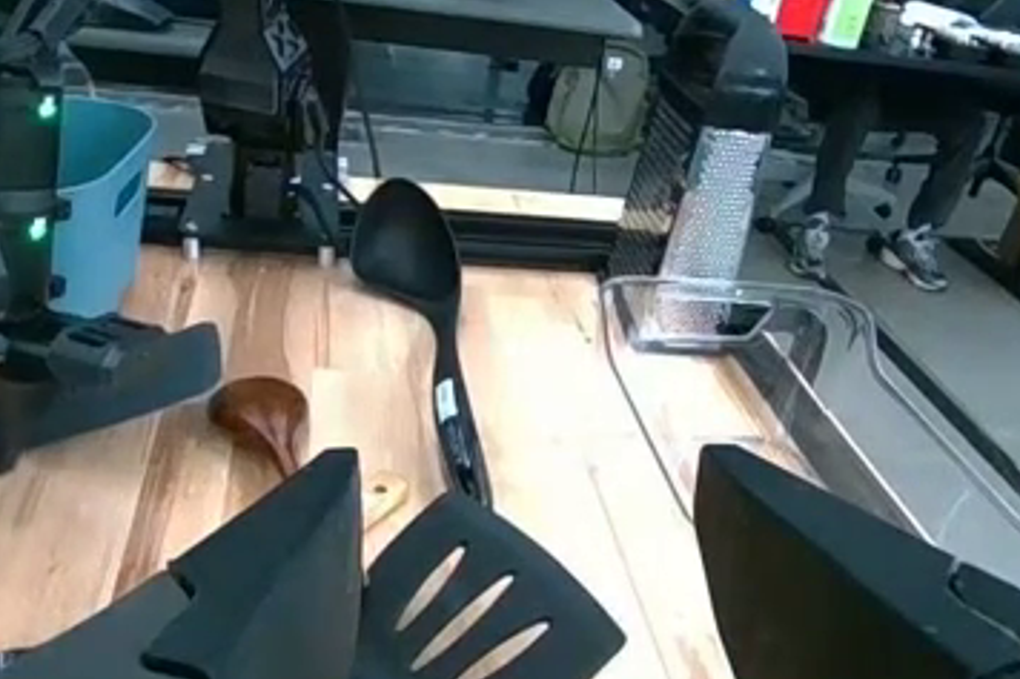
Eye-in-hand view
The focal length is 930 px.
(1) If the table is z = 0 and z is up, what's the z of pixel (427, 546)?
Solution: 3.3 cm
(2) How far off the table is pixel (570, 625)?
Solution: 4.5 cm
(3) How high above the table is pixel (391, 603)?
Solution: 2.0 cm
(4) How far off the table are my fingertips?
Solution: 27.3 cm
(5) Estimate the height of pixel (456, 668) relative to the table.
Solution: 2.1 cm
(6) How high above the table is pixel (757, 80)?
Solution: 20.9 cm
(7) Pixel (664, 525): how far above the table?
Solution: 0.0 cm
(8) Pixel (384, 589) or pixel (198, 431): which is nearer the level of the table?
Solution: pixel (198, 431)
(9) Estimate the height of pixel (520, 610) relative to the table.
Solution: 3.9 cm
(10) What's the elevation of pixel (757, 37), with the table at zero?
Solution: 23.3 cm
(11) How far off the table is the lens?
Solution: 34.1 cm
